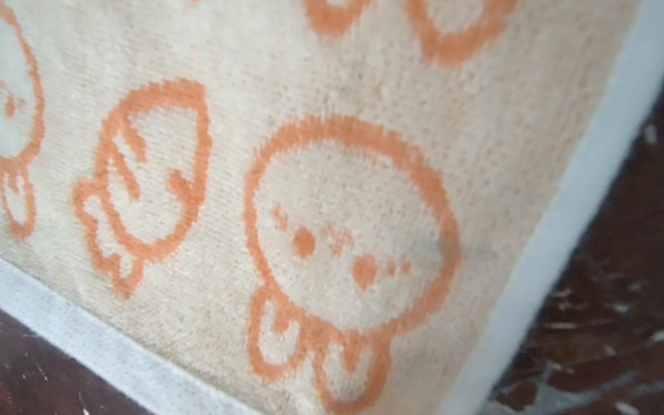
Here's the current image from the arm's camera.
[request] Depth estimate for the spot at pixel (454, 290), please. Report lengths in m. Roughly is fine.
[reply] 0.08
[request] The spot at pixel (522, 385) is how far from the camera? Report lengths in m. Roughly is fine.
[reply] 0.09
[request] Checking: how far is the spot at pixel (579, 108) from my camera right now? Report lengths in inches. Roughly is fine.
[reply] 3
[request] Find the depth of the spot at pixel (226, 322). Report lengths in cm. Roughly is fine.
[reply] 10
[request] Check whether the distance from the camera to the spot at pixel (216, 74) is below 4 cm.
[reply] Nope
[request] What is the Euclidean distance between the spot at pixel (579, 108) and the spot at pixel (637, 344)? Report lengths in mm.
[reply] 43
